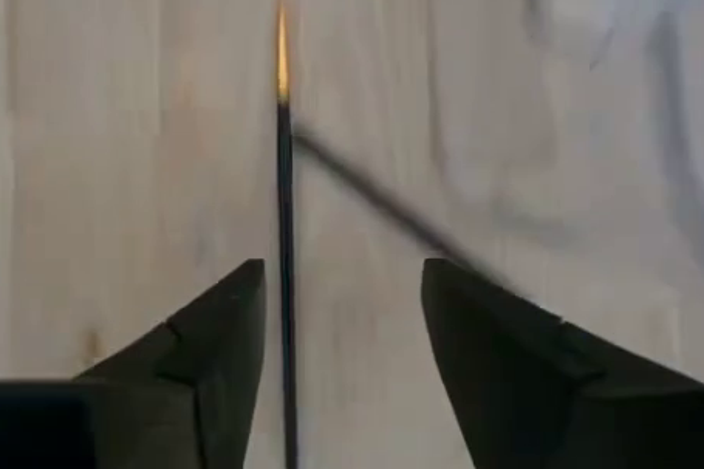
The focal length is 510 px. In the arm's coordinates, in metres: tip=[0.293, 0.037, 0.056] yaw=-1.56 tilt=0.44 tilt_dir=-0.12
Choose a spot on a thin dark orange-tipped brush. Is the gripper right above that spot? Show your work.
Thin dark orange-tipped brush: pixel (285, 191)
Where the gripper would land: (318, 259)
Offset right in the image ≈ -0.011 m
Offset up in the image ≈ 0.022 m
Image right, in the arm's axes = (cos(yaw), sin(yaw)) = (cos(-1.56), sin(-1.56)) = (0.011, -1.000)
Image up, in the arm's axes = (-sin(yaw), cos(yaw)) = (1.000, 0.011)
Move = offset right · image right + offset up · image up = -0.011 · (0.011, -1.000) + 0.022 · (1.000, 0.011) = (0.022, 0.011) m
Goal = tip + move = (0.293, 0.037) + (0.022, 0.011) = (0.315, 0.048) m
Distance to move = √(0.022² + 0.011²) = 0.025 m
Lined up (within 0.02 m)? 0.025 ≥ 0.02, so no
